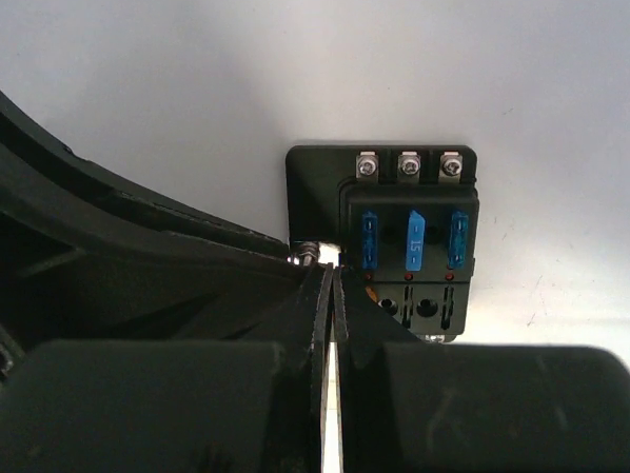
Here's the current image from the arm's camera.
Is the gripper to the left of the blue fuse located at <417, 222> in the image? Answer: yes
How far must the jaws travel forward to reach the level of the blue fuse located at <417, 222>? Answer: I'd say 0.9 cm.
